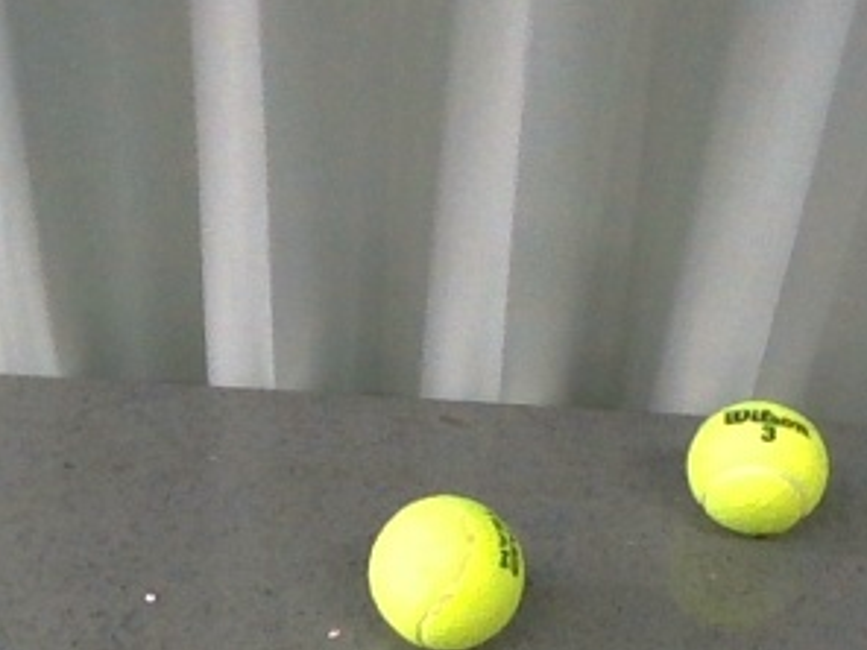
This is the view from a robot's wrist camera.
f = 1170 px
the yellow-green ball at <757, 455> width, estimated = 68 millimetres
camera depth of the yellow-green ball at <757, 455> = 574 millimetres
